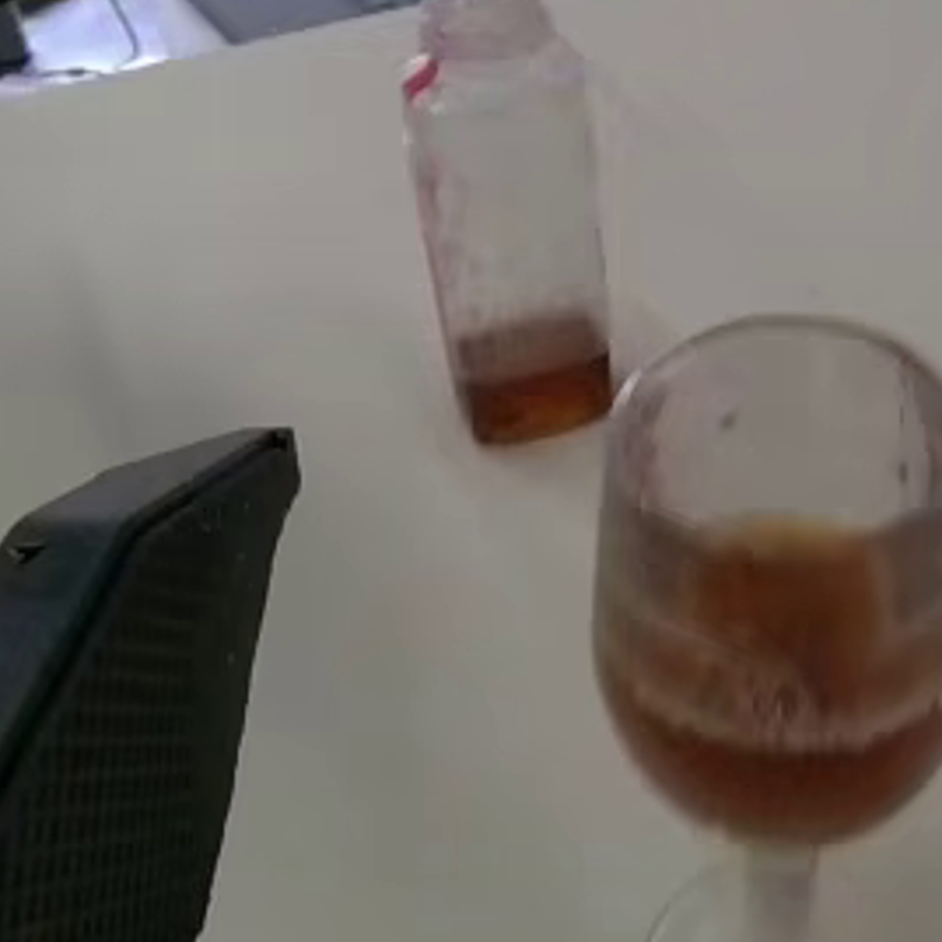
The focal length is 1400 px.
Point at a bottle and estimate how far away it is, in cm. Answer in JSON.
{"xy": [495, 78], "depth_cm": 39.4}
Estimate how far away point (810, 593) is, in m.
0.213
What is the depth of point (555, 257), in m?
0.428
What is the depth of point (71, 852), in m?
0.066
